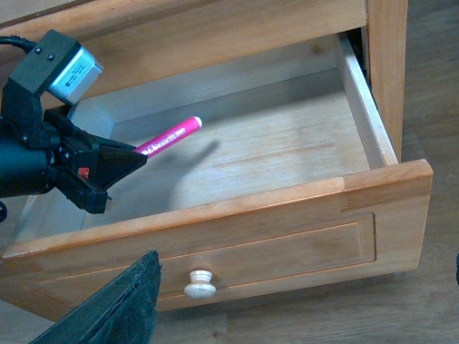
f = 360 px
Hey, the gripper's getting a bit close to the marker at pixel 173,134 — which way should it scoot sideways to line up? left
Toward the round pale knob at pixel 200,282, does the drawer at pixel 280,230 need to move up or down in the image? down
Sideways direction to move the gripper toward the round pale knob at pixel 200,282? left
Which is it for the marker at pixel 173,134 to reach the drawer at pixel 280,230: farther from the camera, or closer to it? closer
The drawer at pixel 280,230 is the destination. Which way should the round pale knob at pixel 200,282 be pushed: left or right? right
